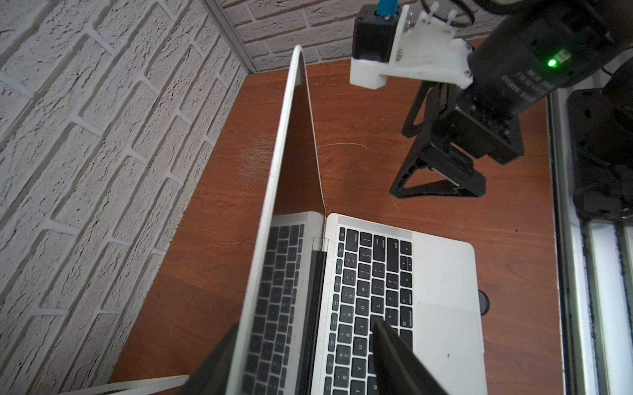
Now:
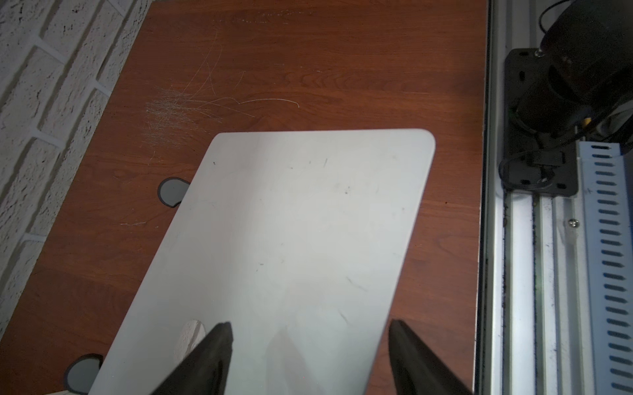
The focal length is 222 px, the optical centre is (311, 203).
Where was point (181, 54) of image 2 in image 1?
[268, 112]
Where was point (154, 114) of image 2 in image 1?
[247, 158]
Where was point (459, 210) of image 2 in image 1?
[530, 238]
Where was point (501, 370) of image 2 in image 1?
out of view
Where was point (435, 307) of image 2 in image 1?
[513, 332]
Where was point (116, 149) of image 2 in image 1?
[218, 185]
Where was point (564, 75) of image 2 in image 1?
[630, 115]
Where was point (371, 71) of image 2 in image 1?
hidden
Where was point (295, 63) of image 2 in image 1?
[362, 114]
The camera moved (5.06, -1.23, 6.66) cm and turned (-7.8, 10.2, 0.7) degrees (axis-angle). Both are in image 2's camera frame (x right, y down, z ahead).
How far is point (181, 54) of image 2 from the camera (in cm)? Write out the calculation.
In image 1: (268, 112)
Lens distortion: small, but non-square pixels can throw off triangulation
Depth: about 46.2 cm
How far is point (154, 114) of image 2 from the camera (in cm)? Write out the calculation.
In image 1: (247, 158)
Lens distortion: small
Corrected for the turn = (247, 158) rotated by (7.8, -10.2, -0.7) degrees = (197, 122)
Disparity in x = 197 - 154 = 43 px
Pixels from centre = 197 - 311 = -114 px
Depth = (focal length * move right - pixels from centre * move ahead) / disparity = (222 * 5.06 - (-114) * 6.66) / 43 = (1123.32 - (-759.24)) / 43 = 1882.56 / 43 = 43.8 cm
